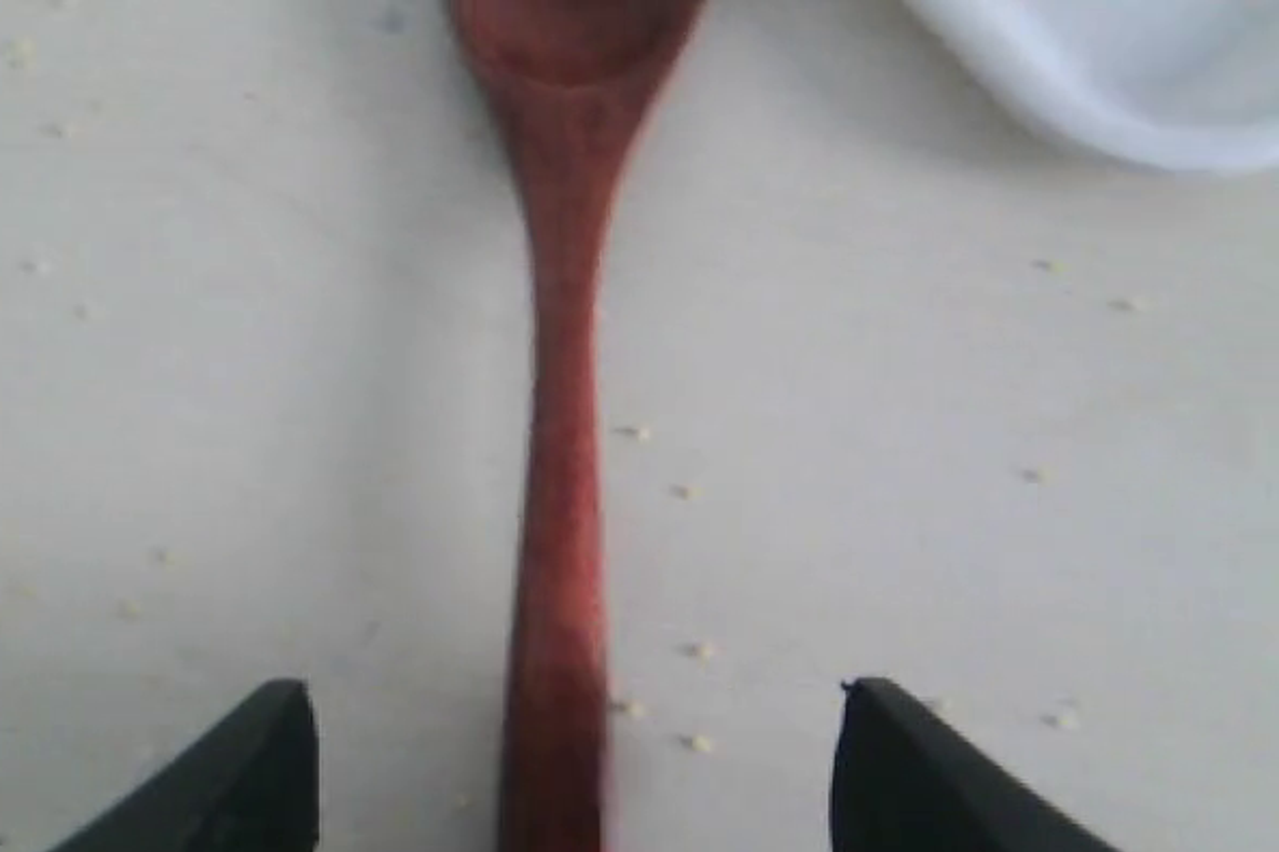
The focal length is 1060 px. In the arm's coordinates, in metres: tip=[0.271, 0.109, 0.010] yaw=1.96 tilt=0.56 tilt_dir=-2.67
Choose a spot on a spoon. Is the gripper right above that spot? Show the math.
Spoon: at (572, 74)
Spot straight below the gripper: (584, 747)
Gap right in the picture ≈ -0.004 m
Gap up in the picture ≈ 0.095 m
Picture right, in the arm's axes = (cos(yaw), sin(yaw)) = (cos(1.96), sin(1.96)) = (-0.379, 0.925)
Picture up, in the arm's axes = (-sin(yaw), cos(yaw)) = (-0.925, -0.379)
Move = gap right × picture right + gap up × picture up = -0.004 × (-0.379, 0.925) + 0.095 × (-0.925, -0.379) = (-0.086, -0.040) m
Goal = tip + move = (0.271, 0.109) + (-0.086, -0.040) = (0.185, 0.069) m
Length of the move = √((-0.086)² + (-0.040)²) = 0.095 m
Lined up (within 0.02 m)? 0.095 ≥ 0.02, so no
